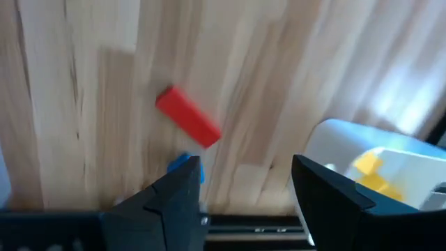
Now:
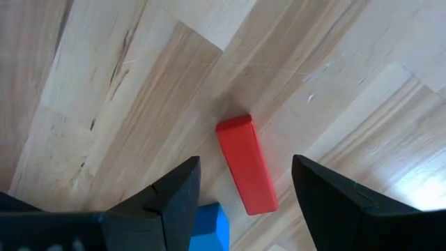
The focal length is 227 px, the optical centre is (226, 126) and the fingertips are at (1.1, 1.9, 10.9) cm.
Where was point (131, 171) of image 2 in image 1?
[118, 156]
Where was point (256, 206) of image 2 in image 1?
[206, 140]
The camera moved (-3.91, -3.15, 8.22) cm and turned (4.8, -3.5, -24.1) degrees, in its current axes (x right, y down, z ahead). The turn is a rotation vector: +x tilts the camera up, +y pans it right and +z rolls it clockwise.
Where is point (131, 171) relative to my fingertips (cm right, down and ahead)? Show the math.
In image 1: (118, 156)
Lens distortion: small
Corrected for the turn = (118, 156) rotated by (-4.8, 3.5, 24.1) degrees = (127, 131)
Shift in y = 131 - 171 = -40 px
Pixels from centre = 131 - 126 = 5 px
Depth = (focal length · move down - pixels from centre · move ahead) / shift = (227 · (-3.15) - 5 · 8.22) / (-40) = (-715.05 - 41.1) / (-40) = -756.15 / (-40) = 18.9 cm
Right of the camera = (x - centre x) · depth / focal length = (131 - 226) · 18.9 / 227 = -7.9 cm
Down from the camera = (y - centre y) · depth / focal length = (171 - 126) · 18.9 / 227 = 3.7 cm
Offset = (right, down, depth) - fingertips = (-7.9, 3.7, 18.9) - (1.1, 1.9, 10.9) = (-9.0, 1.8, 8.0) cm
Between the fingers? no
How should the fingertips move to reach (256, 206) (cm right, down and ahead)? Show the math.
In image 1: (206, 140)
Lens distortion: small
Corrected for the turn = (206, 140) rotated by (-4.8, 3.5, 24.1) degrees = (211, 152)
Shift in y = 152 - 206 = -54 px
Pixels from centre = 152 - 126 = 26 px
Depth = (focal length · move down - pixels from centre · move ahead) / shift = (227 · (-3.15) - 26 · 8.22) / (-54) = (-715.05 - 213.72) / (-54) = -928.77 / (-54) = 17.2 cm
Right of the camera = (x - centre x) · depth / focal length = (256 - 226) · 17.2 / 227 = 2.3 cm
Down from the camera = (y - centre y) · depth / focal length = (206 - 126) · 17.2 / 227 = 6.1 cm
Offset = (right, down, depth) - fingertips = (2.3, 6.1, 17.2) - (1.1, 1.9, 10.9) = (1.2, 4.2, 6.3) cm
Between the fingers? no
